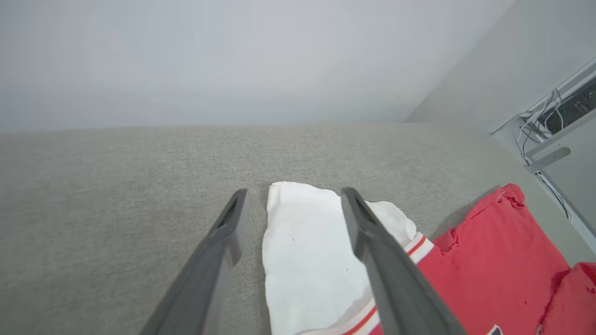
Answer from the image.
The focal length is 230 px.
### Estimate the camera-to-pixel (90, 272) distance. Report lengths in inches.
6.1

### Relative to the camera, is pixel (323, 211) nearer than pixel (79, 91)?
Yep.

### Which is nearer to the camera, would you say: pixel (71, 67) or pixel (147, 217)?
pixel (147, 217)

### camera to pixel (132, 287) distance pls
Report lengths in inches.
6.2

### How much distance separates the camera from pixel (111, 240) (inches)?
6.8

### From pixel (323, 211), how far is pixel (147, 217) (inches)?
6.3

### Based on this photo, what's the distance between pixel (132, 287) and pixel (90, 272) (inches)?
1.3

